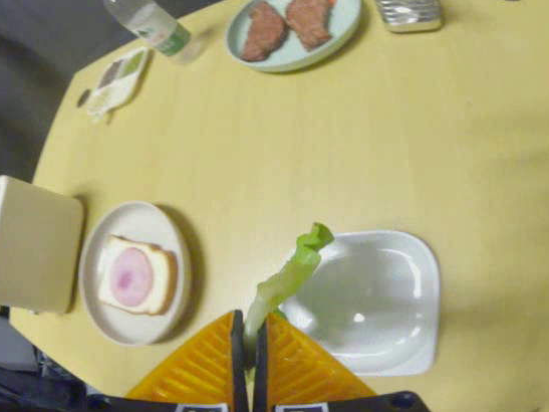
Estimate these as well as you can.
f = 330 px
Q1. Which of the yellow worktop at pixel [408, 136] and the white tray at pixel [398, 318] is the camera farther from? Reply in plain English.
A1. The farther one is the yellow worktop.

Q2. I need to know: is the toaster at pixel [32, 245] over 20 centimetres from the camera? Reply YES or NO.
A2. YES

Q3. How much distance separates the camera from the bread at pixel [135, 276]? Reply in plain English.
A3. Roughly 37 centimetres from the viewpoint.

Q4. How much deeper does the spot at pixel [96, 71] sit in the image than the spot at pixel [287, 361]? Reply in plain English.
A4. The spot at pixel [96, 71] is 58 centimetres farther back.

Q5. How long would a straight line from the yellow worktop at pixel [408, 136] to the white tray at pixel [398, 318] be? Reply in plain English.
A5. I get 20 centimetres.

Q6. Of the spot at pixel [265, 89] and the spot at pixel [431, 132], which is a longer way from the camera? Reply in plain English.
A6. The spot at pixel [265, 89] lies farther out.

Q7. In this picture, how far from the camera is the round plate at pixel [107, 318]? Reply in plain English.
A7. The depth is 39 centimetres.

